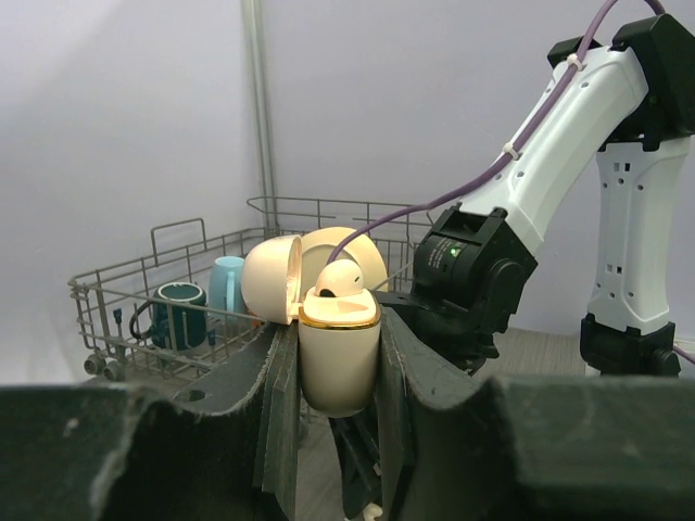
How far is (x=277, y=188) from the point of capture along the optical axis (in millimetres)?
1036

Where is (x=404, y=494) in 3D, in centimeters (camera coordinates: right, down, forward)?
(1.0, 4.0, 7.4)

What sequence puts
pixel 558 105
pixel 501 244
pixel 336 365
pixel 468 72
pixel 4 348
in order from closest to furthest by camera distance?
pixel 336 365, pixel 501 244, pixel 558 105, pixel 4 348, pixel 468 72

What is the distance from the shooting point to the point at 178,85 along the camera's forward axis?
803 millimetres

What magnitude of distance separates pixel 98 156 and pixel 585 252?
0.84 metres

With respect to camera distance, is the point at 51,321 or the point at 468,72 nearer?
the point at 51,321

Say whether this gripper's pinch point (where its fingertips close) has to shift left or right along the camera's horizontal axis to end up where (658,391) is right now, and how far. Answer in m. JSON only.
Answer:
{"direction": "right", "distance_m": 0.029}

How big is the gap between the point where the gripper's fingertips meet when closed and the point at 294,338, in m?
0.04

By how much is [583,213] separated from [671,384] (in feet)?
2.63

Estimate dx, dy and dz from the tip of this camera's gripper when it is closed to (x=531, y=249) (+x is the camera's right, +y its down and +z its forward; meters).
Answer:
(0.142, -0.029, 0.172)

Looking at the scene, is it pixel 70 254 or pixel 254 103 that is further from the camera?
pixel 254 103

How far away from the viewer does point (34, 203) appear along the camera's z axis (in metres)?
0.62

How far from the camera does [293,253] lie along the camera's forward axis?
13.1 cm

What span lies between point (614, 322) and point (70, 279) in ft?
2.48

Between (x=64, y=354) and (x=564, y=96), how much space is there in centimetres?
76.9

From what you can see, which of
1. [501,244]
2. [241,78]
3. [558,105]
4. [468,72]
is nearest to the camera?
[501,244]

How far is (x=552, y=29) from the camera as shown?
2.273 feet

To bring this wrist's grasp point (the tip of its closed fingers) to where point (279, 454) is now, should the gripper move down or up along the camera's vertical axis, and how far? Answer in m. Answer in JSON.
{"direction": "down", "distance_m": 0.019}

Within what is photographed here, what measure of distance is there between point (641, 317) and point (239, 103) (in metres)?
0.85

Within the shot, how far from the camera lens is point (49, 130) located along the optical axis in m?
0.62

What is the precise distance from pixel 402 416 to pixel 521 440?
0.135 feet

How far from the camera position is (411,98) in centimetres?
83.0

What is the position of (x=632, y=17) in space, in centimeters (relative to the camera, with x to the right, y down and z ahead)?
(43.9, -37.8, 65.2)

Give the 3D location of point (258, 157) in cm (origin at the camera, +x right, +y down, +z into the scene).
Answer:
(-21.5, -25.2, 102.3)

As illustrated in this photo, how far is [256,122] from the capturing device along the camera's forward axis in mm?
999

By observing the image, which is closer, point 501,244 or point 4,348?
point 501,244

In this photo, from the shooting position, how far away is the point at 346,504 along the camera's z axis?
1.269 feet
